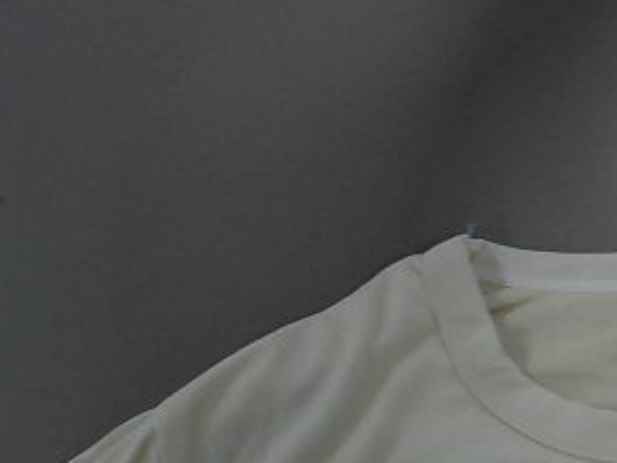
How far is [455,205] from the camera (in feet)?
1.277

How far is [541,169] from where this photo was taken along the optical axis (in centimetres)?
39.0

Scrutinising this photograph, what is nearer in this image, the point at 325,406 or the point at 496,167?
the point at 325,406

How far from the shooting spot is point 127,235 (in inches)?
16.18

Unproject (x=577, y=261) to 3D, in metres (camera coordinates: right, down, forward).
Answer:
(0.099, 0.011, 0.371)

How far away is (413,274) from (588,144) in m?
0.085

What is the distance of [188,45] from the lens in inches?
17.58

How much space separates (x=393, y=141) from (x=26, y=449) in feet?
0.628

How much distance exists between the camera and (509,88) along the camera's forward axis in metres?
0.407

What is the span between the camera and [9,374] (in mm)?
393

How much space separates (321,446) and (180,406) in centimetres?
5.7

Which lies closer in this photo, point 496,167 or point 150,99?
point 496,167

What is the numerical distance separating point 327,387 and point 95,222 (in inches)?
4.96

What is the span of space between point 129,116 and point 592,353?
219mm

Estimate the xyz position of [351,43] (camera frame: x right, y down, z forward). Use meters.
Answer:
(0.018, -0.080, 0.430)

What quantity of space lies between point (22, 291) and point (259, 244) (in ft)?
0.337

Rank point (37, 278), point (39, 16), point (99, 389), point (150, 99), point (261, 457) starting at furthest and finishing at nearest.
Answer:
point (39, 16)
point (150, 99)
point (37, 278)
point (99, 389)
point (261, 457)

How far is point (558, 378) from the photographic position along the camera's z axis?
13.92 inches

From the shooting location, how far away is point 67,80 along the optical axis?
1.482 ft

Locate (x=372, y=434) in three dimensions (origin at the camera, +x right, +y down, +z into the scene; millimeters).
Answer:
(23, 74, 356)

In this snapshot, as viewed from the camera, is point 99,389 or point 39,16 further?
point 39,16

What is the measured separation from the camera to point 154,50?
449 mm

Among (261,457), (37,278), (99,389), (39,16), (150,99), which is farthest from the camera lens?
(39,16)
